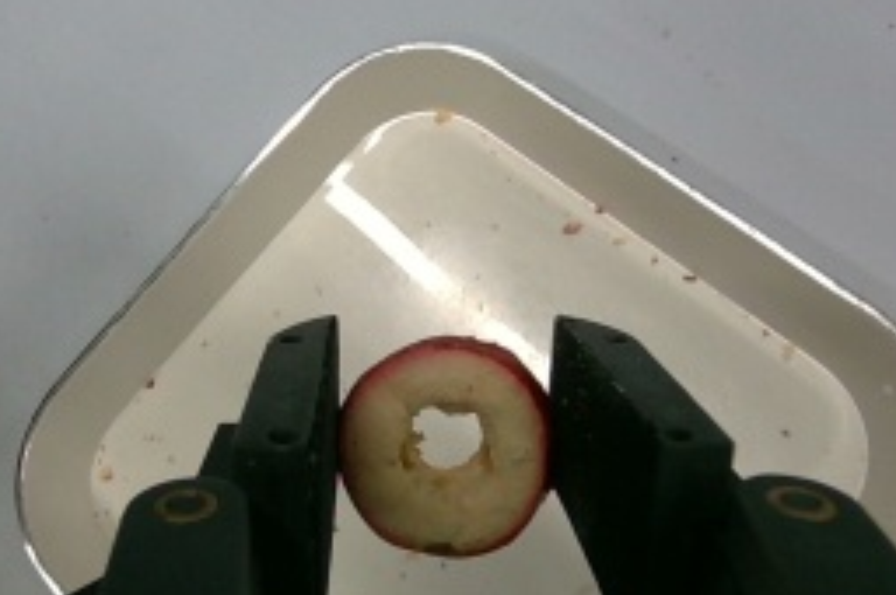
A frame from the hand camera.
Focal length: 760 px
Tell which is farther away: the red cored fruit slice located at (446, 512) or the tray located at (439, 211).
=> tray
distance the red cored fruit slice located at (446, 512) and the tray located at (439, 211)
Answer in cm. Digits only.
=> 11.0
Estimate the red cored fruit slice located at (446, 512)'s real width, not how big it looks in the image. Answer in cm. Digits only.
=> 2.2
